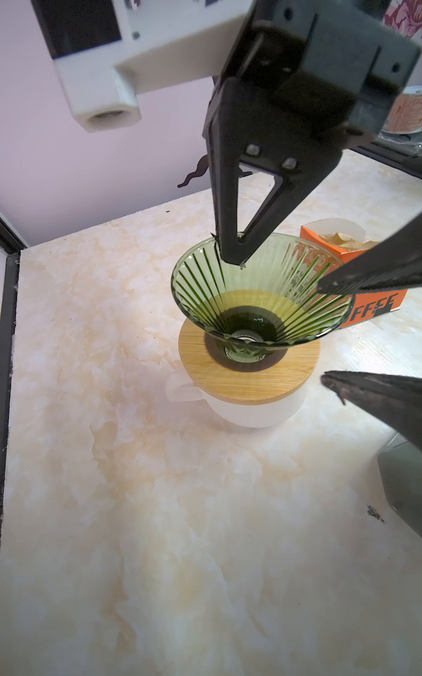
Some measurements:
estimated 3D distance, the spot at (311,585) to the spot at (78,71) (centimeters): 34
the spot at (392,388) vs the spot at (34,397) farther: spot at (34,397)
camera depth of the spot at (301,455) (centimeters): 22
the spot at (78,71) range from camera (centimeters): 11
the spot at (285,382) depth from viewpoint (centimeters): 16
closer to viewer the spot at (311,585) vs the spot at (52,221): spot at (311,585)
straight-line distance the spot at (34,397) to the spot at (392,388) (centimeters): 33
